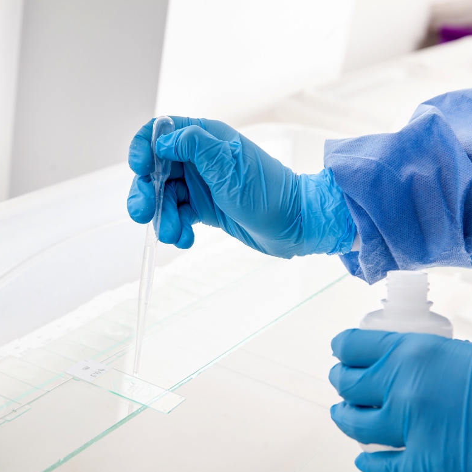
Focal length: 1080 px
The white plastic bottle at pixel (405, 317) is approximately 2 inches in width.
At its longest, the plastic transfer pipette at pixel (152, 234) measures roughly 6 inches.
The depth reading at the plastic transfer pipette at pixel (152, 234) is 25 inches.
